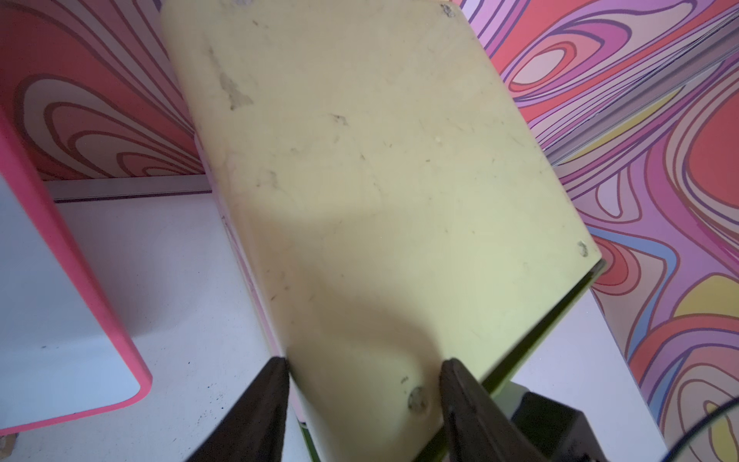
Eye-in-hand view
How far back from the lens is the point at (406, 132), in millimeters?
Approximately 123 millimeters.
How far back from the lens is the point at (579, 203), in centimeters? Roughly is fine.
Approximately 56 centimeters.
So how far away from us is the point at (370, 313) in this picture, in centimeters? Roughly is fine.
Approximately 9 centimeters.
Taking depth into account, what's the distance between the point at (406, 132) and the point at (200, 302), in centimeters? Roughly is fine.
Approximately 26 centimeters.
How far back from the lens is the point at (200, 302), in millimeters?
Approximately 259 millimeters.
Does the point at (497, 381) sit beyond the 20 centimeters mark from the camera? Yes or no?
No.
